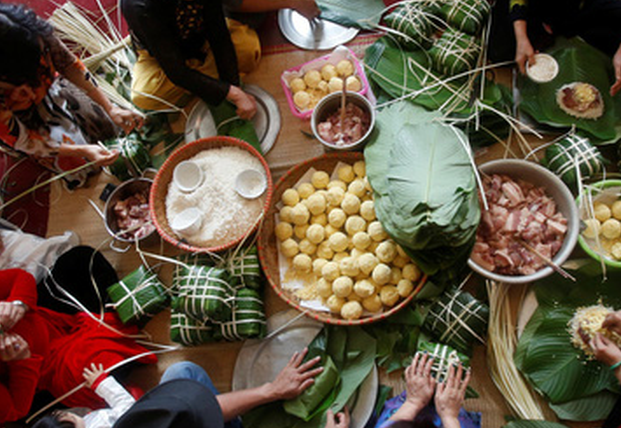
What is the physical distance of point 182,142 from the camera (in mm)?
2787

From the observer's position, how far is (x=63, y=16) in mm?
3311

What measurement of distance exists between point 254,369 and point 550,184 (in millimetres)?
1530

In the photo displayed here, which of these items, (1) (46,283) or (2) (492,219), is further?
(1) (46,283)

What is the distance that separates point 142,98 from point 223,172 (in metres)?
0.71

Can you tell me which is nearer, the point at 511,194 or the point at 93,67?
the point at 511,194

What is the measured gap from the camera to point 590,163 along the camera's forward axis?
2018 mm

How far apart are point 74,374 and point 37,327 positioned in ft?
0.86

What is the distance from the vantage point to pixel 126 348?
2358mm

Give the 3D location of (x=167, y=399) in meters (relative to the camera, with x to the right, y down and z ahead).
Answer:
(-0.42, 0.57, 1.58)

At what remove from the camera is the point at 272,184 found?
91.6 inches

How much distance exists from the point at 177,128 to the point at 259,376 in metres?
1.45

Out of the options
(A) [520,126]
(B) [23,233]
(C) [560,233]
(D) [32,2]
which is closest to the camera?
(C) [560,233]

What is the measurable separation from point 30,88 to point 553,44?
2491 millimetres

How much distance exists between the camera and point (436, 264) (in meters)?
1.95

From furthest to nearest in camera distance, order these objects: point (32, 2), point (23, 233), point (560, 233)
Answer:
point (32, 2) > point (23, 233) > point (560, 233)

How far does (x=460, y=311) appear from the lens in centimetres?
198

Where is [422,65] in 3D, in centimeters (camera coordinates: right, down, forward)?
(61, -79, 256)

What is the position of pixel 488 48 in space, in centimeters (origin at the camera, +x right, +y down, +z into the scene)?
(98, -91, 257)

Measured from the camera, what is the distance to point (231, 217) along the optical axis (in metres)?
2.34

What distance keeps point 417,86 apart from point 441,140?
0.60 metres

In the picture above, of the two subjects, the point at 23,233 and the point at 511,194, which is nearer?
the point at 511,194

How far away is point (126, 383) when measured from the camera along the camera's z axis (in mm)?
2416
